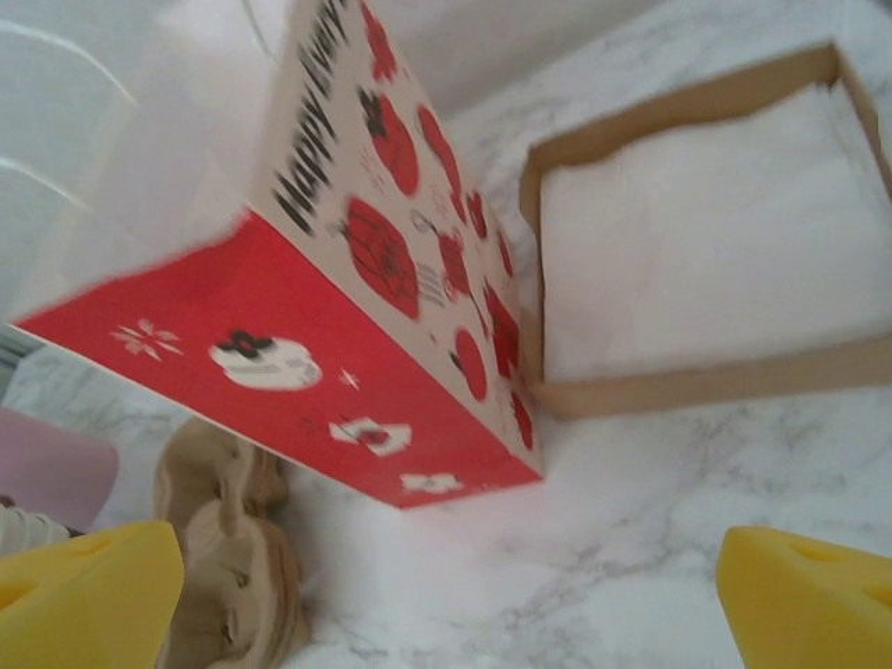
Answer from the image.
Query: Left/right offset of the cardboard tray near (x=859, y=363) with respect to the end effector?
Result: Roughly 19.7 centimeters to the right.
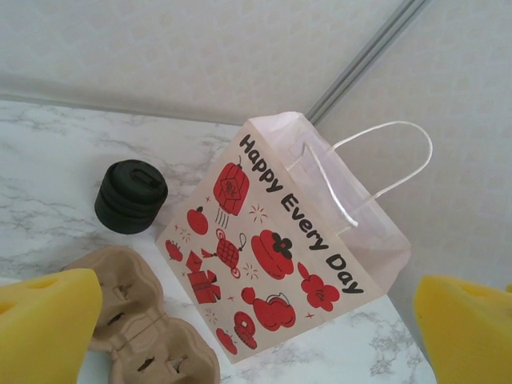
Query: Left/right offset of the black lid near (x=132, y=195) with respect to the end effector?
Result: Roughly 16.9 centimeters to the left.
